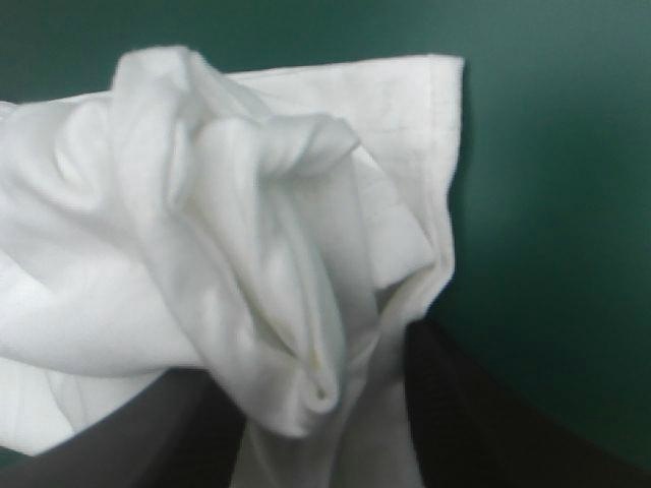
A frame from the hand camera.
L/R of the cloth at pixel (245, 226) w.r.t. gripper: Left.
